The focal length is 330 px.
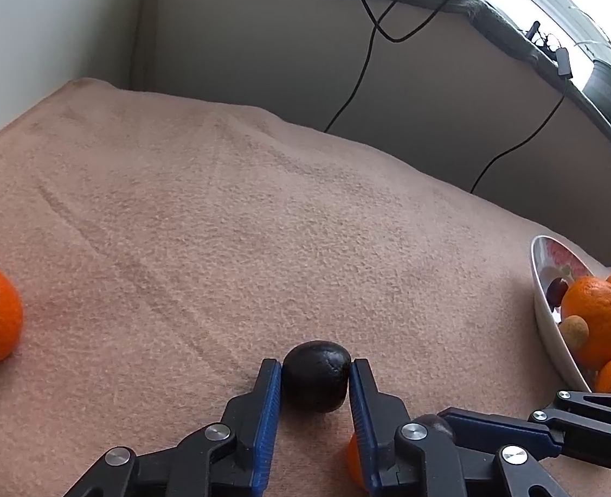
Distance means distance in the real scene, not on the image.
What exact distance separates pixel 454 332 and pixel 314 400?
9.8 centimetres

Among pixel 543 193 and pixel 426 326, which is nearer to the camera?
pixel 426 326

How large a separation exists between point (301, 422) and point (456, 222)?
0.673 ft

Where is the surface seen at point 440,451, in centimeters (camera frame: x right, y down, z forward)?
(3.2, 4.8, 6.4)

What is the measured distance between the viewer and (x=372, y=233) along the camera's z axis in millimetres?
196

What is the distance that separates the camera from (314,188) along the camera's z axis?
208 millimetres

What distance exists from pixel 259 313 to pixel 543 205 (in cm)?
57.0

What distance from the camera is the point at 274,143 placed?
0.743 feet

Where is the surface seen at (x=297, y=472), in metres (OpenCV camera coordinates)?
(-0.003, 0.077, 0.096)

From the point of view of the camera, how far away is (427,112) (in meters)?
0.379

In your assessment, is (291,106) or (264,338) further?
(291,106)

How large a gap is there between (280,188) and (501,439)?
174 millimetres

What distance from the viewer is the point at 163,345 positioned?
112mm

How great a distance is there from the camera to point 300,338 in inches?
5.31

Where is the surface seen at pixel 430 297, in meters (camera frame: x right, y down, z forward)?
(0.071, 0.027, 0.179)

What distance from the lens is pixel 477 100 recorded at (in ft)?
1.191

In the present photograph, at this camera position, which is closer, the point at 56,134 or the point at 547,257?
the point at 56,134

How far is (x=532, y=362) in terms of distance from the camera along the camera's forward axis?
0.174 meters

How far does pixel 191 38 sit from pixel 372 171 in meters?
0.273

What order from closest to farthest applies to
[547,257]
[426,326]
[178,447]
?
[178,447] → [426,326] → [547,257]

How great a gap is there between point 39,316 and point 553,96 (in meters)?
0.577

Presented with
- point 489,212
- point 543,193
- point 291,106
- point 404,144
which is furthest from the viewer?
point 543,193

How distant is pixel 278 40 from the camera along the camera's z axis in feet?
1.061
